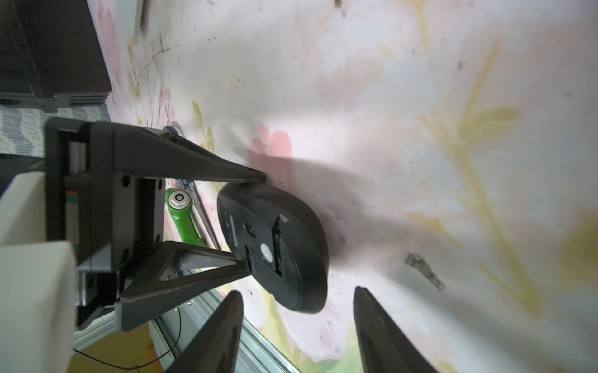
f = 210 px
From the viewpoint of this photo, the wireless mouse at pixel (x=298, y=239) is 0.100 metres away.
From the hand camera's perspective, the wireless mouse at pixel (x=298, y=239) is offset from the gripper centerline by 0.021 metres up.
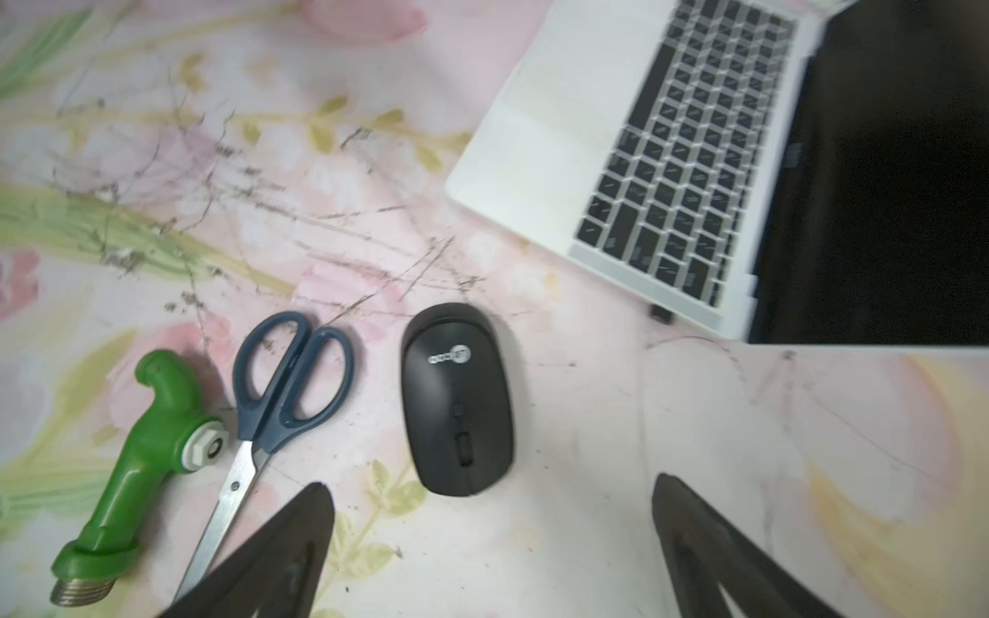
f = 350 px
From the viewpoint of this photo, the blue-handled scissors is 0.199 metres away.
